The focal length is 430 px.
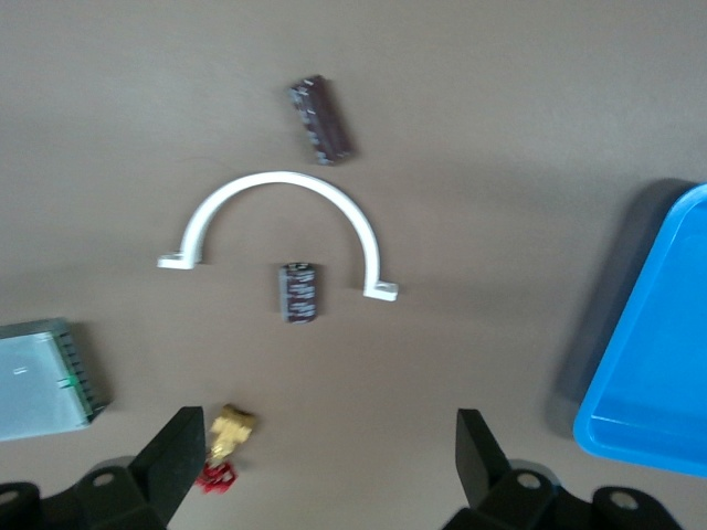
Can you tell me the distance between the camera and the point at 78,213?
36.4 cm

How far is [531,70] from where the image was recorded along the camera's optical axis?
1.087 ft

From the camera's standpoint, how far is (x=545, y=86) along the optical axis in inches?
13.19

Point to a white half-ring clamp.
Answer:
(275, 177)

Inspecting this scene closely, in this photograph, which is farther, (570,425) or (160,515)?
(570,425)

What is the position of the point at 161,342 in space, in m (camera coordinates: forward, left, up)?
(0.401, 0.184, -0.069)

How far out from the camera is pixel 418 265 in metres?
0.378

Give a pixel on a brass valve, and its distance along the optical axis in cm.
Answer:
(228,442), 40.5 cm

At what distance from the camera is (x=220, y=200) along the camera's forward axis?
34.0cm

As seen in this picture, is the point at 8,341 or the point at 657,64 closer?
the point at 657,64

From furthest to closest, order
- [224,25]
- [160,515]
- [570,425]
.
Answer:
1. [570,425]
2. [224,25]
3. [160,515]

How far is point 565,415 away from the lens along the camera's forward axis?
0.425 m

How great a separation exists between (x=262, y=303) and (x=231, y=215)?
0.271 ft

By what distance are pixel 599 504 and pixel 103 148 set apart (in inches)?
15.54

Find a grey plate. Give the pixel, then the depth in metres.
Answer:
[40, 378], 0.369 metres

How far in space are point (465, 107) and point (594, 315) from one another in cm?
22.3

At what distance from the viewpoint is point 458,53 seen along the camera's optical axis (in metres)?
0.328

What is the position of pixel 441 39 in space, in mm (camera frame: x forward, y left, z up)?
(325, -64, 176)

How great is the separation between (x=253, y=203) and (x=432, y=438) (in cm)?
29.0

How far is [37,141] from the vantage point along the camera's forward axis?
346 mm

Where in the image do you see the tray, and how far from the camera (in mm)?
(662, 364), 404 mm
